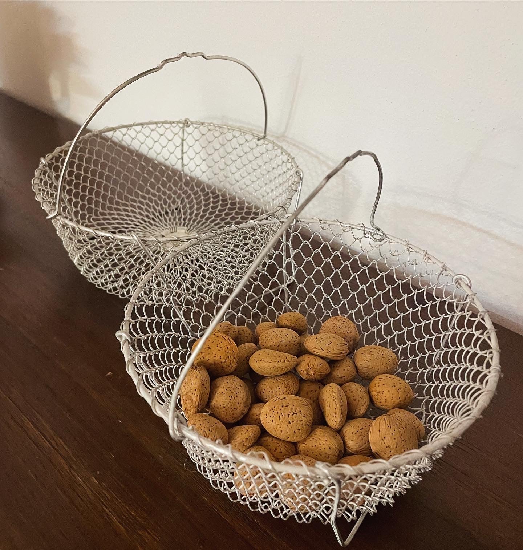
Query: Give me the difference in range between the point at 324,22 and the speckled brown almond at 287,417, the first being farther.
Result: 14.7 cm
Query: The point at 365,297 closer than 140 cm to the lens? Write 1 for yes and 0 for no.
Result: 1
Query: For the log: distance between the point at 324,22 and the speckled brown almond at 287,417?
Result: 31.9 cm
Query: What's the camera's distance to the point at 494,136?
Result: 51.9 cm
